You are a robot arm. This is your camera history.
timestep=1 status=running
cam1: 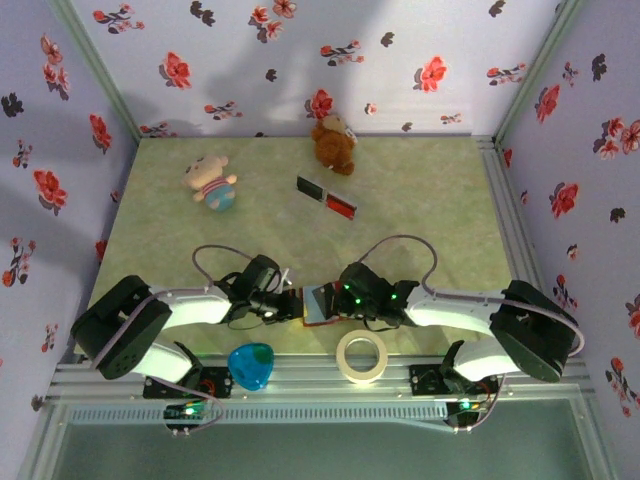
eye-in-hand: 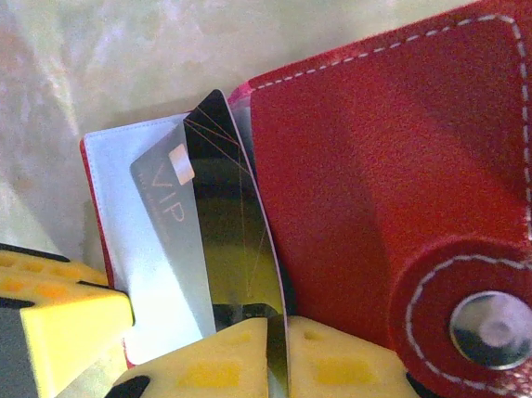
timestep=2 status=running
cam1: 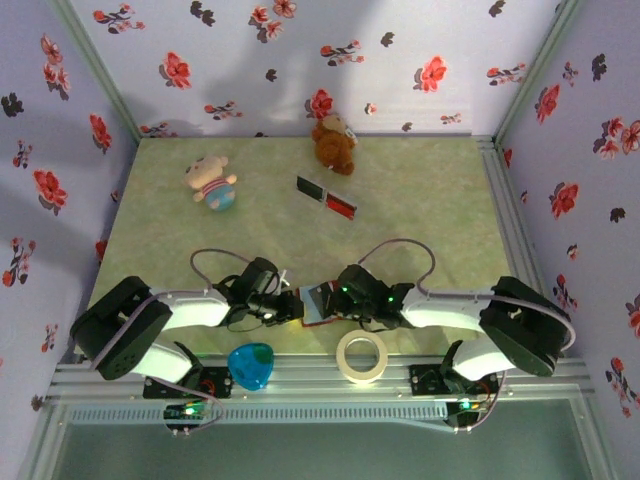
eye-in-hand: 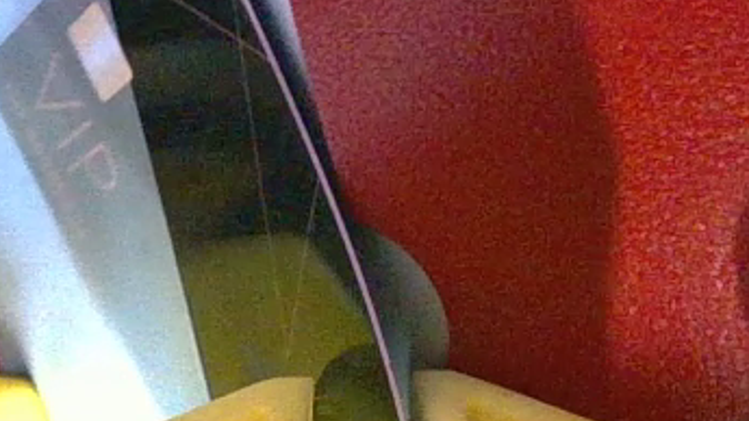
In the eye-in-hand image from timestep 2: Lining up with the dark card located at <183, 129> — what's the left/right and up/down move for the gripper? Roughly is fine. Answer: Needs 0.02 meters to the left and 0.02 meters up to point at the dark card located at <183, 129>.
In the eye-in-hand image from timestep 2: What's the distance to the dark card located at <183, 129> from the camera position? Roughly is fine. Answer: Approximately 0.11 meters.
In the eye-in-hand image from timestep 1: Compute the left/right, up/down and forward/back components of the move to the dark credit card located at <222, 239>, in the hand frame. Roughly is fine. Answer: Move 0.02 meters to the left, 0.02 meters up and 0.02 meters forward.
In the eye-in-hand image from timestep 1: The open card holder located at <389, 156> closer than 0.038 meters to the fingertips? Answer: Nope
